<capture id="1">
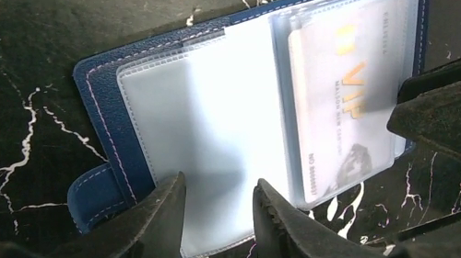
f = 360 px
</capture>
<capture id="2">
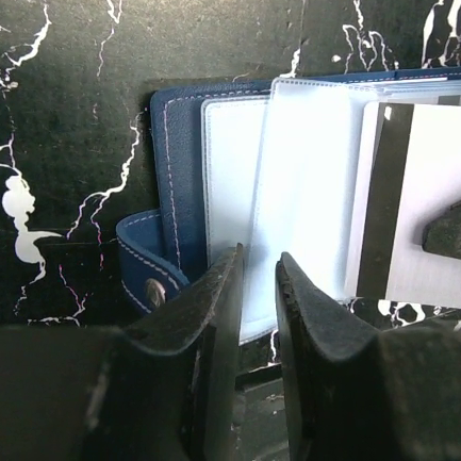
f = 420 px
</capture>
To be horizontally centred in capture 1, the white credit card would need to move left.
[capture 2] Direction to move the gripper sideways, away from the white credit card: left.
